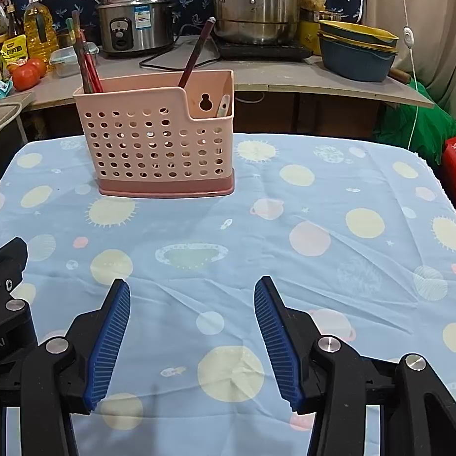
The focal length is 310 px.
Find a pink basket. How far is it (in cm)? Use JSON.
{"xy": [158, 138], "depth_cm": 34.9}
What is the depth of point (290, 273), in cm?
29.3
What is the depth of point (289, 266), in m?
0.300
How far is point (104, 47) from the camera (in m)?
0.876
